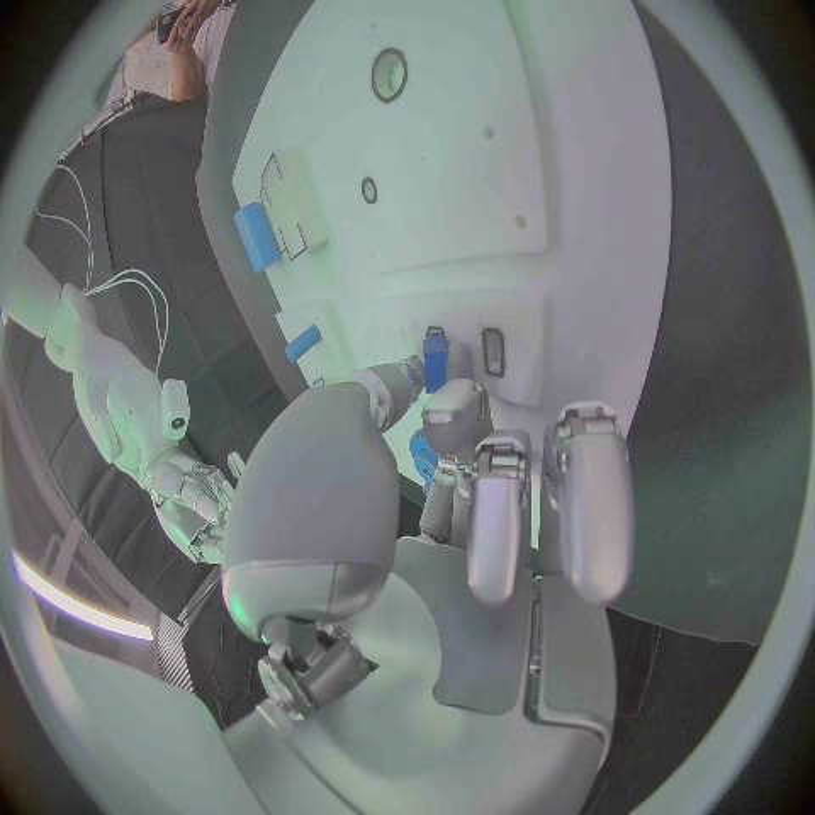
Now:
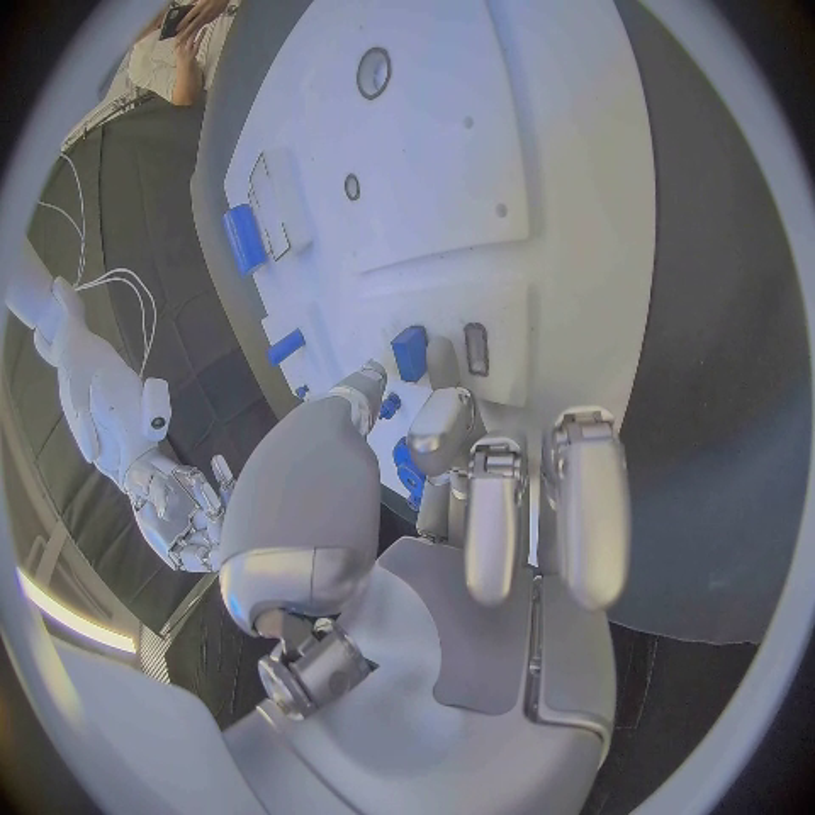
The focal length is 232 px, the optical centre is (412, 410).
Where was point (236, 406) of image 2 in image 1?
[250, 396]
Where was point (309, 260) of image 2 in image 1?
[325, 259]
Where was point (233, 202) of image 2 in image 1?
[244, 201]
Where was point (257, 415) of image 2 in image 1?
[271, 402]
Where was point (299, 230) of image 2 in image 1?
[315, 230]
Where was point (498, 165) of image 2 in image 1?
[517, 177]
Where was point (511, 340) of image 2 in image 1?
[527, 345]
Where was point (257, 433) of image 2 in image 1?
[270, 422]
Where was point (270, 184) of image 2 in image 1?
[284, 185]
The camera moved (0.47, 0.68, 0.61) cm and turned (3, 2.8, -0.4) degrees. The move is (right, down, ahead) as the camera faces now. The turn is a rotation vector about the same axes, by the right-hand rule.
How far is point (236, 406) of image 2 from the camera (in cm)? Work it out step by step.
Same point in image 1: (250, 396)
Lens distortion: too large to triangulate
Depth ≈ 97.6 cm
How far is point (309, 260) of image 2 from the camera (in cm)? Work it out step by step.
Same point in image 1: (325, 259)
Lens distortion: too large to triangulate
Depth ≈ 17.0 cm
